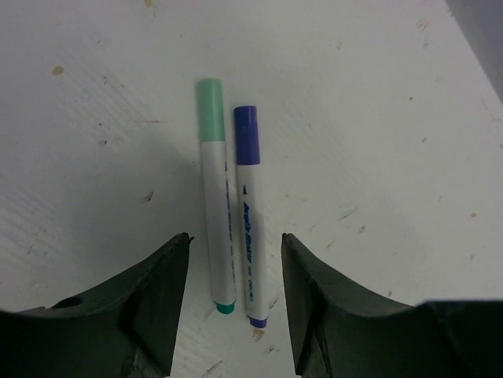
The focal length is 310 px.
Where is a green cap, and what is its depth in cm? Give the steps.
Position in the image: (210, 102)
Endpoints: (208, 79), (212, 140)
Size in pixels = √((212 − 208)² + (140 − 79)²) = 61 px
Real size ≈ 3.0 cm
Distance = focal length × real size ÷ size in pixels = 310 × 3.0 ÷ 61 = 15.2 cm
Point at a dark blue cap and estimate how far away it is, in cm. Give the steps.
Position in the image: (245, 114)
Endpoints: (245, 106), (248, 165)
Size in pixels = √((248 − 245)² + (165 − 106)²) = 59 px
Real size ≈ 3.0 cm
Distance = focal length × real size ÷ size in pixels = 310 × 3.0 ÷ 59 = 15.8 cm
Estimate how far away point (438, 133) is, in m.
0.21
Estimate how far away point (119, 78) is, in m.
0.14
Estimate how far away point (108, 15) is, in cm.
14.1
